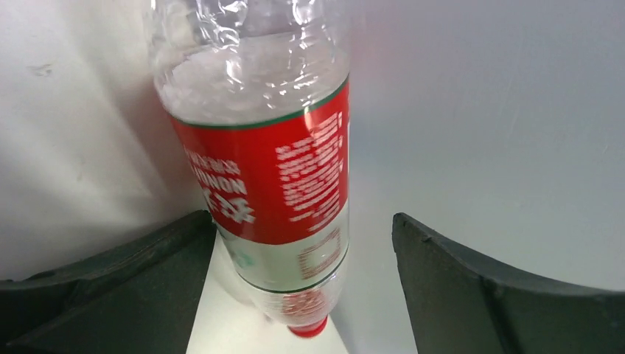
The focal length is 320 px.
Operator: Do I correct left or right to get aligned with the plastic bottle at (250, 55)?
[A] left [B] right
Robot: A
